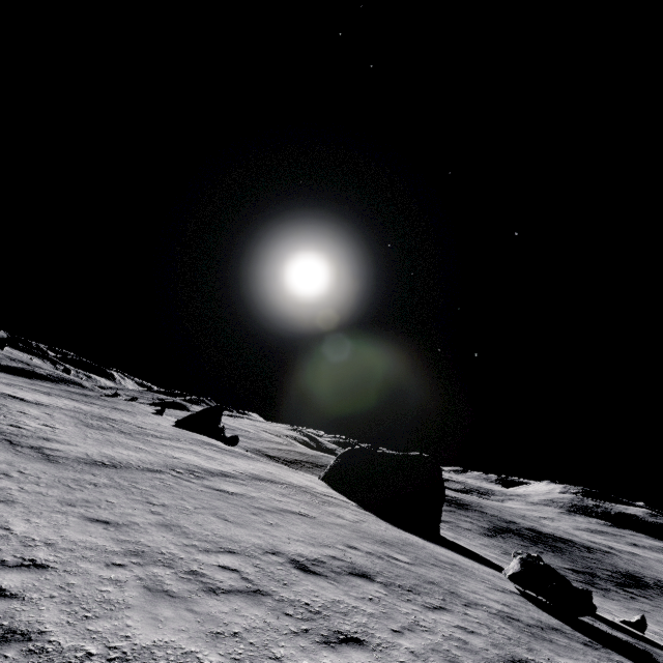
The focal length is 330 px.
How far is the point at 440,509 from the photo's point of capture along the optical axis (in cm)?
3106

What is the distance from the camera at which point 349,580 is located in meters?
8.99

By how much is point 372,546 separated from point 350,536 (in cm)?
103

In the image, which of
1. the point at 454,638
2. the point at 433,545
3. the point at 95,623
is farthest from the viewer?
the point at 433,545

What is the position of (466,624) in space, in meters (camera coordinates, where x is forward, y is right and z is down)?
(8.16, 3.33, 7.21)

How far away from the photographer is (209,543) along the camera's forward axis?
9.03 m

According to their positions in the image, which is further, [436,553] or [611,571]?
[611,571]

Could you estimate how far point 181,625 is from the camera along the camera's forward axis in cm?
525

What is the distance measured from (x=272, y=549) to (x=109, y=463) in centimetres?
1103

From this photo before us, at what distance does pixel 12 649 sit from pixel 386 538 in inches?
552

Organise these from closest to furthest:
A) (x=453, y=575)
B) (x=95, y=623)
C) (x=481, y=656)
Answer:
(x=95, y=623)
(x=481, y=656)
(x=453, y=575)

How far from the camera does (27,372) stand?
2904 inches

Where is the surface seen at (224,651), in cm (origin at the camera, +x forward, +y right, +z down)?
(488, -158, 470)

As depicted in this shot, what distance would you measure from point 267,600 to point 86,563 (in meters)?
3.62

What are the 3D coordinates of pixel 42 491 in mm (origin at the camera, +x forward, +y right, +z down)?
(10008, -8710, 4832)

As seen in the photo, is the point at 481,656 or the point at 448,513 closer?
the point at 481,656

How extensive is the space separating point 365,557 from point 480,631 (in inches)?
167

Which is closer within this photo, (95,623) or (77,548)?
(95,623)

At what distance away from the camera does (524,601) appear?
11820mm

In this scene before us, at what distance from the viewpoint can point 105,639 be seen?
14.8 feet

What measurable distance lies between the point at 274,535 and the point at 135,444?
17483 millimetres

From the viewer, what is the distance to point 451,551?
57.3ft

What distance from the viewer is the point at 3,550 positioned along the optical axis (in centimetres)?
619
